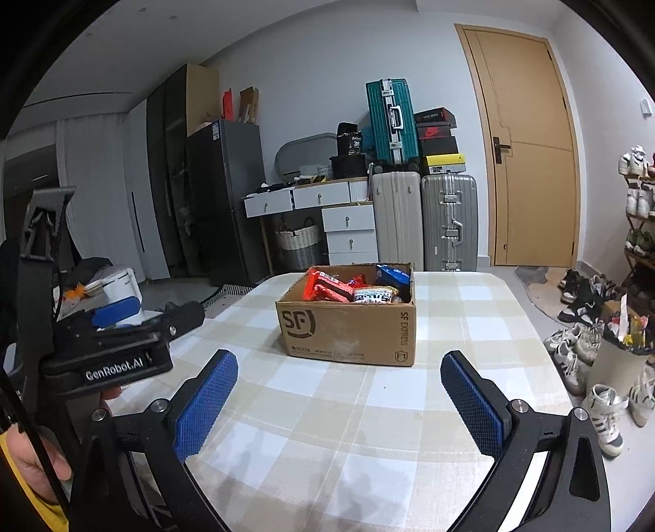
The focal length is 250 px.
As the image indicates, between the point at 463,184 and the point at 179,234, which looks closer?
the point at 463,184

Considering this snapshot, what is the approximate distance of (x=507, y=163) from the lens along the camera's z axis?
1.767 m

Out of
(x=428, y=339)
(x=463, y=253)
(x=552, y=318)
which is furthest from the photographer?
(x=463, y=253)

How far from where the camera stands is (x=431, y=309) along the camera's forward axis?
0.522 m

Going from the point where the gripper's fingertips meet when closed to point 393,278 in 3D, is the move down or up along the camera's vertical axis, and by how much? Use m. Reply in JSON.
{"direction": "up", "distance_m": 0.046}

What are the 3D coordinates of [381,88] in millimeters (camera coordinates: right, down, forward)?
(305, -1428, 1408)

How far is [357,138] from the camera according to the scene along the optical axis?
5.488ft

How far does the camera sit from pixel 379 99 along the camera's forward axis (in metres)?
1.455

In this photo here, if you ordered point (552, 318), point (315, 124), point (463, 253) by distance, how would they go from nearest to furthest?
point (552, 318), point (463, 253), point (315, 124)

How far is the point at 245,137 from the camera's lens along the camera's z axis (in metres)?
2.140

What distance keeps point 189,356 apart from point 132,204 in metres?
3.693

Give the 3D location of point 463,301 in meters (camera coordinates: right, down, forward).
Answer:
(0.288, 0.041, 0.536)

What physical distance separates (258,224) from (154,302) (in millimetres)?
1492

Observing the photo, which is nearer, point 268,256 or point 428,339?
point 428,339

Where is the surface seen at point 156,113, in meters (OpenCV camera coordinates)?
(-2.397, -2.237, 2.053)

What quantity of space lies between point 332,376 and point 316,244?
186.1 centimetres

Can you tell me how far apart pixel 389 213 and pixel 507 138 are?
146.5cm

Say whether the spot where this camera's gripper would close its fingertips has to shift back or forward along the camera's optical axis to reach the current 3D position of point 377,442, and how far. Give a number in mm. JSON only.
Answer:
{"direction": "forward", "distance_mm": 122}

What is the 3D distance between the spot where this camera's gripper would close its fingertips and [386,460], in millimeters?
192

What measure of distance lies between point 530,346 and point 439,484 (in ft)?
0.985

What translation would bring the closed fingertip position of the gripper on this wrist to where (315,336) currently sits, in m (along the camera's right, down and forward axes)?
(-0.039, 0.046, 0.263)

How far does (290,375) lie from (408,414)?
19.8 centimetres

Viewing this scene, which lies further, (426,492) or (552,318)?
(552,318)

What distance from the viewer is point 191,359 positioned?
17.32 inches

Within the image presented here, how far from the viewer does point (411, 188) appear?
1620 millimetres

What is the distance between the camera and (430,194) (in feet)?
5.233

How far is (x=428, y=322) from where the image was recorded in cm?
48.0
